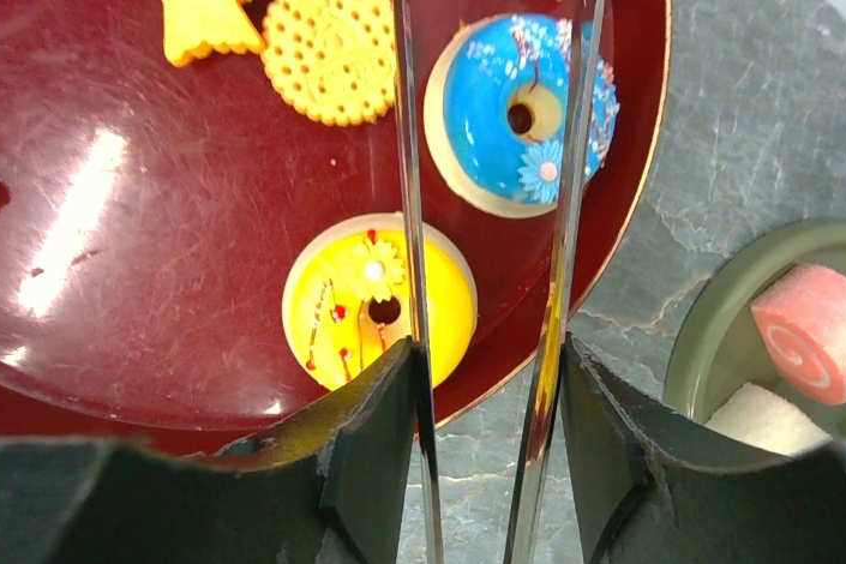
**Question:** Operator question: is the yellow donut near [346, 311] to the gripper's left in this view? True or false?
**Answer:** True

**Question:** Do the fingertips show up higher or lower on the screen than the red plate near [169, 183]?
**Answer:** Lower

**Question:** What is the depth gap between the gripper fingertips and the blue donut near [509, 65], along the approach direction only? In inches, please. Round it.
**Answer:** About 3 in

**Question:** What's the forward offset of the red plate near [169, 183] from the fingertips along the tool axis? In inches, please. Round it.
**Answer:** About 2 in

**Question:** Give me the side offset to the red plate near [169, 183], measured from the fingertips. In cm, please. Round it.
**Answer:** Left 11 cm

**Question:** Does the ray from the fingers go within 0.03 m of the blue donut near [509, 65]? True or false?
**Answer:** False

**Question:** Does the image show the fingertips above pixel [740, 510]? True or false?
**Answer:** True

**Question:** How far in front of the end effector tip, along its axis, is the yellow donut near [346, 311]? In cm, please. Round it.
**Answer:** About 2 cm

